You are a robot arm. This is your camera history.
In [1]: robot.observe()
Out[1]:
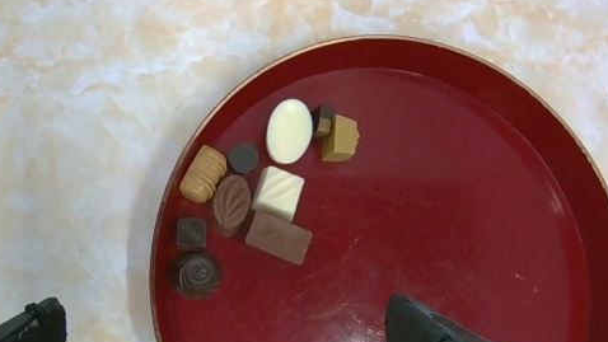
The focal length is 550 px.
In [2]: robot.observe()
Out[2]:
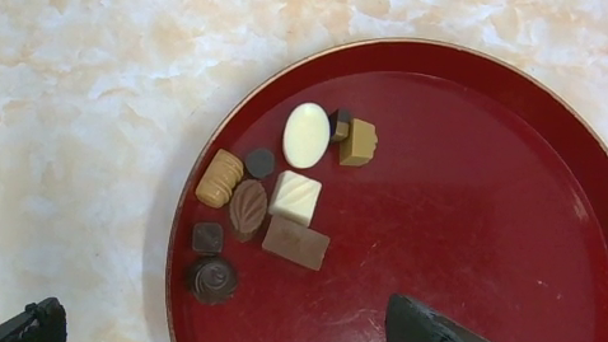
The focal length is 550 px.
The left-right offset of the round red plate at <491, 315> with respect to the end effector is 167 mm right.
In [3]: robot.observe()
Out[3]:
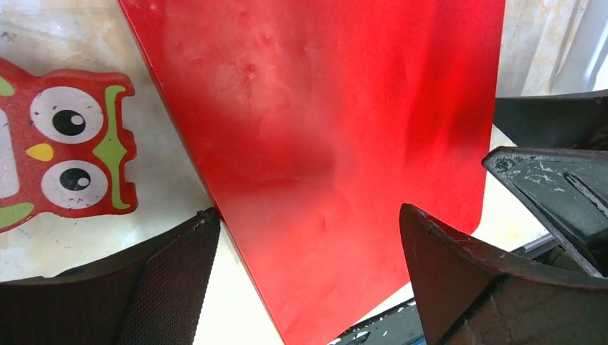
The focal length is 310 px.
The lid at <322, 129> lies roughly 42 mm from the fingertips.
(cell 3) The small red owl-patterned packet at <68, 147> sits 96 mm from the gripper's fingertips.
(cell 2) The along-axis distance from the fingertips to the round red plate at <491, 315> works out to 103 mm.
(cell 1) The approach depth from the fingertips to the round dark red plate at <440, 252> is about 140 mm.
